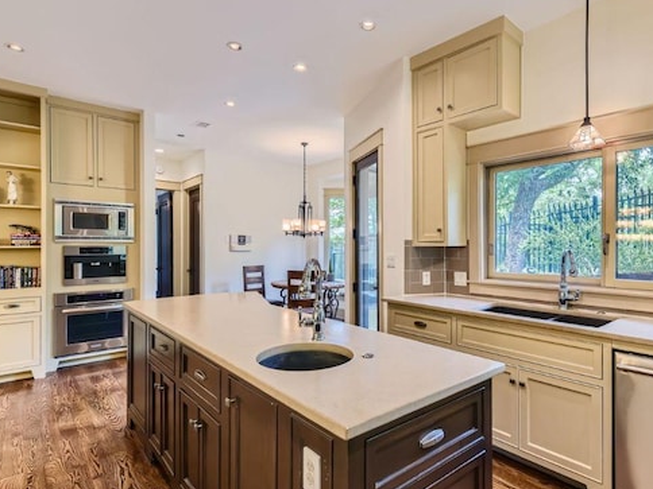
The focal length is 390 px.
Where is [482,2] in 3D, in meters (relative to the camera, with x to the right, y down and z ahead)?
(0.99, -1.54, 2.44)

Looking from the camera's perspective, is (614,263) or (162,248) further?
(162,248)

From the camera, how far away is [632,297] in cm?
224

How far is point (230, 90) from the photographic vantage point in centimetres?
397

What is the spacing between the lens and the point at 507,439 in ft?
7.49

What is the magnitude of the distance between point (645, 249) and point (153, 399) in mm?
3037

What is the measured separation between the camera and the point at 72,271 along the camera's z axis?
14.2 ft

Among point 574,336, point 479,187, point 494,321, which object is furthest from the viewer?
point 479,187

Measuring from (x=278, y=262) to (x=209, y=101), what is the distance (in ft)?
11.4

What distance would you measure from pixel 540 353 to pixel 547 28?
220 centimetres

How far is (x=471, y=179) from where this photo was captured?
10.1 ft

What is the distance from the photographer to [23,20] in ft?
9.21

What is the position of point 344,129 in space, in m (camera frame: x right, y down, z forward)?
(0.23, -1.37, 4.68)

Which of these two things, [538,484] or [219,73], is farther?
[219,73]

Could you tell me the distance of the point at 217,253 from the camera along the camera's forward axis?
6.50 meters

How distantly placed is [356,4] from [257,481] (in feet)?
8.66

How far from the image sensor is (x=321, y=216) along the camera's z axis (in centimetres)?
731

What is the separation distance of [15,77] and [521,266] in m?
4.79

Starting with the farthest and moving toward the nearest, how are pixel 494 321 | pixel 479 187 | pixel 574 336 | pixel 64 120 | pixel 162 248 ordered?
1. pixel 162 248
2. pixel 64 120
3. pixel 479 187
4. pixel 494 321
5. pixel 574 336

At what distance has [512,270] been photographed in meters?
3.01

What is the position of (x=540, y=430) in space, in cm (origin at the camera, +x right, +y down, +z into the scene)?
(119, 103, 213)

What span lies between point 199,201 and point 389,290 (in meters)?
4.36

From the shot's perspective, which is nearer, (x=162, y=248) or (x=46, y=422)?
(x=46, y=422)
